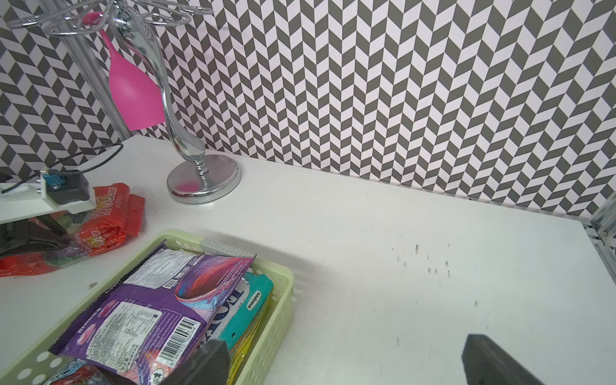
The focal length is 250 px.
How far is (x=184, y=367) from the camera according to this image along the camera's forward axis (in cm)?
7.2

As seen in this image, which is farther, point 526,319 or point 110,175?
point 110,175

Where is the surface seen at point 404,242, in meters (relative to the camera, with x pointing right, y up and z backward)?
(0.182, -0.087, -0.441)

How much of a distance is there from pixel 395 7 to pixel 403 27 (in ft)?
0.100

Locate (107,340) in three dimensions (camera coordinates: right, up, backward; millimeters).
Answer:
(-205, -143, -267)

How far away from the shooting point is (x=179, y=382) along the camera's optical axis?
0.068 metres

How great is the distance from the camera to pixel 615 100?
35.8 centimetres

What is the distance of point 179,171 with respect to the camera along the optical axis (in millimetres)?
593

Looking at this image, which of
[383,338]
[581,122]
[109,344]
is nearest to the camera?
[109,344]

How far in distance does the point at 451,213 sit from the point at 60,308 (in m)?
0.684

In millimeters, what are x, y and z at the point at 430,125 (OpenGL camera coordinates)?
(246, 123, -477)

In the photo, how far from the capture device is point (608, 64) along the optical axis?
341mm

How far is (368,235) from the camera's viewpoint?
459 millimetres

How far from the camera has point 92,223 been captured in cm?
42.2

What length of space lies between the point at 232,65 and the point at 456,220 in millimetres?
556

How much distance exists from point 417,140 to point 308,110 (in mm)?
239

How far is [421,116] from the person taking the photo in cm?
47.5

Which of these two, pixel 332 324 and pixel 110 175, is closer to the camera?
pixel 332 324

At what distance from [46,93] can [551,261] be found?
1098mm

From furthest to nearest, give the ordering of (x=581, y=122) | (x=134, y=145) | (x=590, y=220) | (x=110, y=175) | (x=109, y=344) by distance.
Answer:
(x=134, y=145) > (x=110, y=175) > (x=590, y=220) > (x=581, y=122) > (x=109, y=344)

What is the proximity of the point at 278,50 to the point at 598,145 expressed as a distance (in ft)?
1.989

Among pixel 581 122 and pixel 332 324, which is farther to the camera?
pixel 581 122

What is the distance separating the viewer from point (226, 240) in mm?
465
